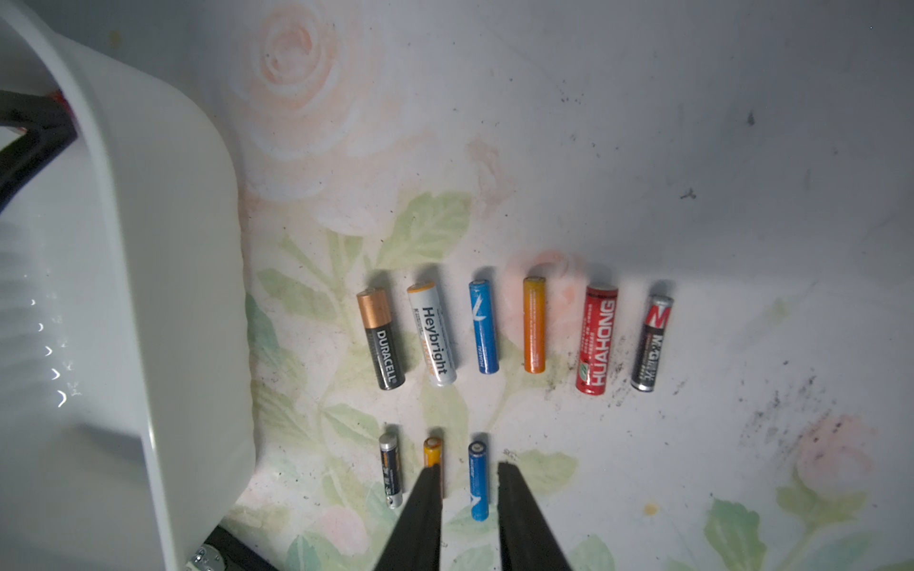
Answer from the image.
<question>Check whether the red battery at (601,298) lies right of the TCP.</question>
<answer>yes</answer>
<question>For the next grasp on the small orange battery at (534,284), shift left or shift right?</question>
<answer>right</answer>
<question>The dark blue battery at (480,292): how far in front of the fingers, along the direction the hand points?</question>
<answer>71 mm</answer>
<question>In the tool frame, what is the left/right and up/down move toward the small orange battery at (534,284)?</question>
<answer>right 33 mm; up 26 mm</answer>
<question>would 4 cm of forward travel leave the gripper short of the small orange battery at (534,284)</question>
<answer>yes</answer>
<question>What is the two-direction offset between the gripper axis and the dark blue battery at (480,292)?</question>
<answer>right 9 mm; up 22 mm</answer>
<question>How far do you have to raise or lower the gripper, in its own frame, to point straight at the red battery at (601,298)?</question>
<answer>up 24 mm</answer>
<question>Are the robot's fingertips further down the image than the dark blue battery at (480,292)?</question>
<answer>yes</answer>
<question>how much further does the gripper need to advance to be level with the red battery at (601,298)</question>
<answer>62 mm</answer>
